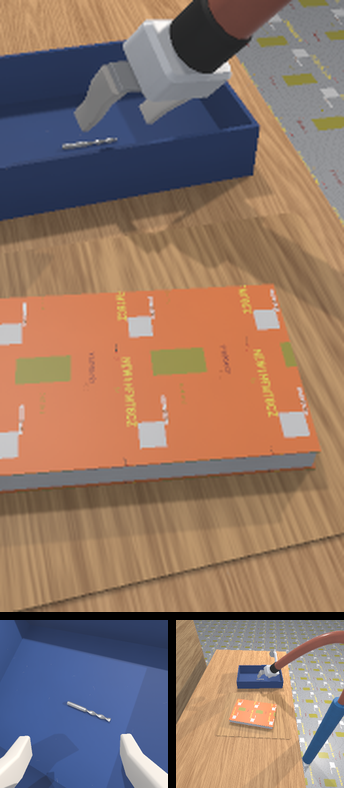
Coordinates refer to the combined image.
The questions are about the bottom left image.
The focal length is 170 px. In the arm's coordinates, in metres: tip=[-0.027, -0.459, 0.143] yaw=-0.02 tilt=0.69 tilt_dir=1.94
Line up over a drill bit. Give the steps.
Drill bit: at (87, 710)
Going straight down, the gripper lands at: (92, 744)
Gap right in the picture ≈ -0.004 m
Gap up in the picture ≈ 0.035 m
Picture right, in the arm's axes = (cos(yaw), sin(yaw)) = (cos(-0.02), sin(-0.02)) = (1.000, -0.020)
Picture up, in the arm's axes = (-sin(yaw), cos(yaw)) = (0.020, 1.000)
Move = gap right * picture right + gap up * picture up = -0.004 * (1.000, -0.020) + 0.035 * (0.020, 1.000) = (-0.003, 0.035) m
Goal = tip + move = (-0.027, -0.459) + (-0.003, 0.035) = (-0.030, -0.424) m
Length of the move = sqrt((-0.003)^2 + 0.035^2) = 0.035 m
Lined up before the move (within 0.02 m)? 0.035 >= 0.02, so no
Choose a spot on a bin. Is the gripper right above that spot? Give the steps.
Bin: at (101, 675)
Going straight down, the gripper lands at: (92, 744)
Gap right in the picture ≈ 0.013 m
Gap up in the picture ≈ 0.075 m
Picture right, in the arm's axes = (cos(yaw), sin(yaw)) = (cos(-0.02), sin(-0.02)) = (1.000, -0.020)
Picture up, in the arm's axes = (-sin(yaw), cos(yaw)) = (0.020, 1.000)
Move = gap right * picture right + gap up * picture up = 0.013 * (1.000, -0.020) + 0.075 * (0.020, 1.000) = (0.014, 0.075) m
Goal = tip + move = (-0.027, -0.459) + (0.014, 0.075) = (-0.013, -0.384) m
Length of the move = sqrt(0.014^2 + 0.075^2) = 0.076 m
Lined up (within 0.02 m)? 0.076 >= 0.02, so no
